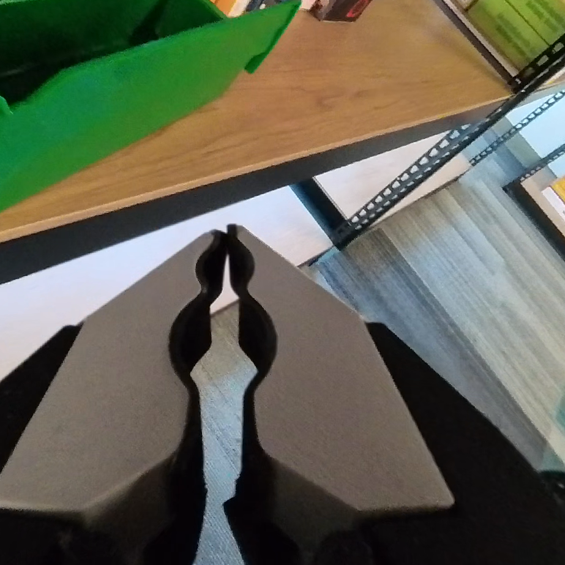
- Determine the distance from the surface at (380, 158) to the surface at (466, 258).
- 0.610m
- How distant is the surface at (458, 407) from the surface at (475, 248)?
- 2.296m
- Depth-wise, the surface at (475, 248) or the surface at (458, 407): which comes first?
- The surface at (458, 407)
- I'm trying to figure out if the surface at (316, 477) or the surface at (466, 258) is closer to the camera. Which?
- The surface at (316, 477)
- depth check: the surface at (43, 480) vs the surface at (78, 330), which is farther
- The surface at (78, 330)
